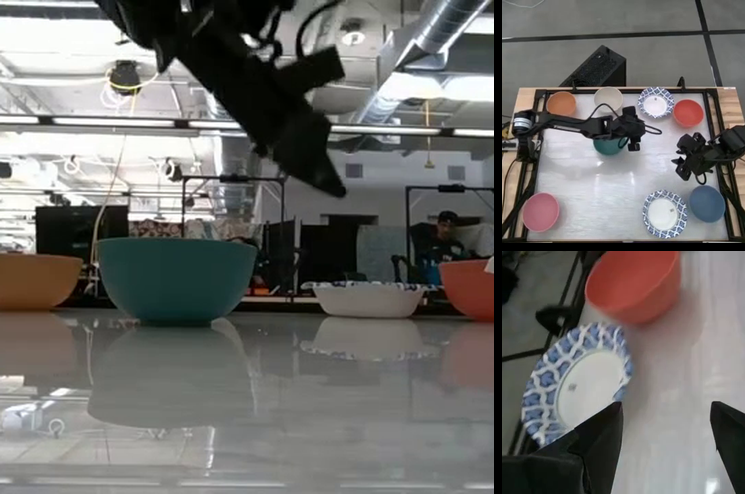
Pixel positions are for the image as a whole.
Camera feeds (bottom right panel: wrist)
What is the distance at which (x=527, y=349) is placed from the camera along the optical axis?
2.28 meters

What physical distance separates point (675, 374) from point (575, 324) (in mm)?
259

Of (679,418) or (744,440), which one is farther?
(679,418)

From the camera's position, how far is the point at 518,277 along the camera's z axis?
346.3 centimetres

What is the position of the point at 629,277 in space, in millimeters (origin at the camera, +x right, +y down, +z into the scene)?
(11, -167, 386)

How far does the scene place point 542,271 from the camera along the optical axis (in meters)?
3.10

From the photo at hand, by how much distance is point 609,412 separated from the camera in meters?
0.09

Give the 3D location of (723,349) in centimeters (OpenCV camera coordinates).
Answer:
(12.8, -2.9, 26.9)

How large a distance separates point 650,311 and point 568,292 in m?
2.32

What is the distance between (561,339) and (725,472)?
12.07 inches

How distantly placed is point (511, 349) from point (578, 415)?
2.42m

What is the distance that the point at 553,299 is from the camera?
2.52 meters

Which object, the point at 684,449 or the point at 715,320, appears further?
the point at 715,320

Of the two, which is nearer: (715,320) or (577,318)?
(715,320)

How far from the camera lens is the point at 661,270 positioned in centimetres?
36.7

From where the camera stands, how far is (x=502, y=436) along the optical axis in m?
1.82

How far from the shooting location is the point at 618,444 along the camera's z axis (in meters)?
0.10
